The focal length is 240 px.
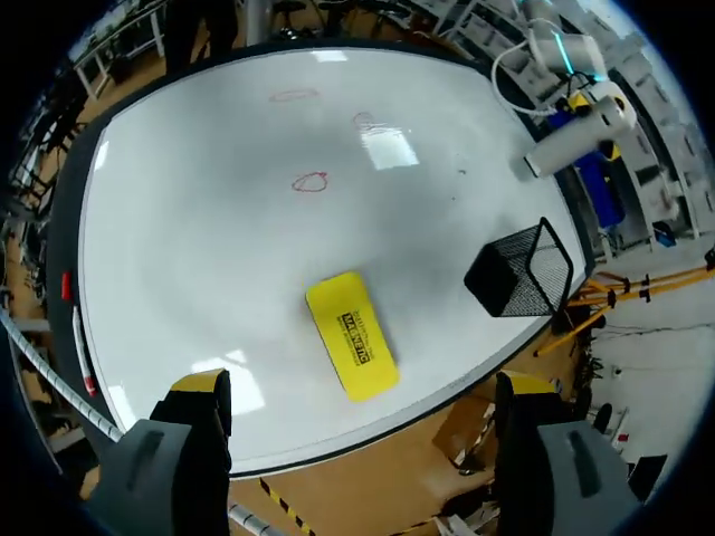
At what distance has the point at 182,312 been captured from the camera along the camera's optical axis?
0.581 ft

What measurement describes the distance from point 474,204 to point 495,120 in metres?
0.261

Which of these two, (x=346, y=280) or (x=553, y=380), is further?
(x=553, y=380)

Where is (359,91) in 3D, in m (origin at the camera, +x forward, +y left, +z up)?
(0.273, 0.006, 0.270)

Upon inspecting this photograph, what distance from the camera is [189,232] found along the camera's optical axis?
0.623 feet

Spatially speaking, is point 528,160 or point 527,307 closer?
point 527,307

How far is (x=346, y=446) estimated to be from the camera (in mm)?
195

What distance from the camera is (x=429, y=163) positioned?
27.4 centimetres

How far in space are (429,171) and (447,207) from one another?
0.171 feet

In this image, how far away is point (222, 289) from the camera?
19.2 centimetres

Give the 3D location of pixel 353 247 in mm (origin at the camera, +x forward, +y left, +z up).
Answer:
(230, 10, 25)

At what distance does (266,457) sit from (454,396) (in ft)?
0.718

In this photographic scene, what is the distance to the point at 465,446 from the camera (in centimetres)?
80.1

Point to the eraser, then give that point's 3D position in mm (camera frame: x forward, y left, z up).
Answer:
(352, 336), at (190, 9, -52)

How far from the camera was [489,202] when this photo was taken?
0.291 metres

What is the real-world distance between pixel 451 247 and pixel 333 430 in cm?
23.7

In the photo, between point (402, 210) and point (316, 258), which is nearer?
point (316, 258)

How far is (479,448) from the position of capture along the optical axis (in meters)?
0.925
